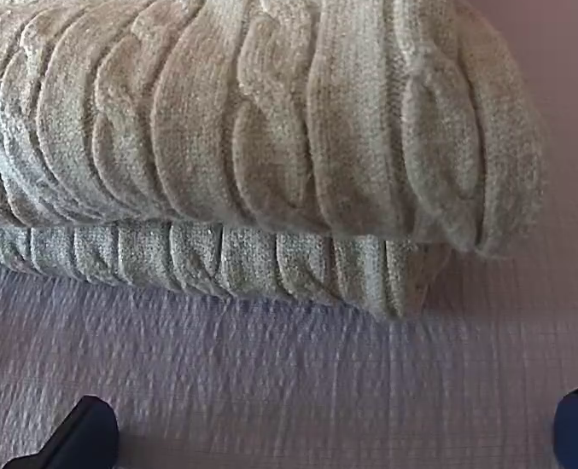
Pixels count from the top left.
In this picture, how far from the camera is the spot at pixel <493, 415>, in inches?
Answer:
4.1 inches
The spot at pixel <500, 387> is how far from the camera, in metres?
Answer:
0.109 metres
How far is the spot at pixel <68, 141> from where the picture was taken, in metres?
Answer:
0.090 metres
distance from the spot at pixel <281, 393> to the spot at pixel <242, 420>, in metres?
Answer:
0.011 metres
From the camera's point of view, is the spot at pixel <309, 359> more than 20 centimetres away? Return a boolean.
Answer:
false
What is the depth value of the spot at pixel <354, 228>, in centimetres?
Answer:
8.8 centimetres
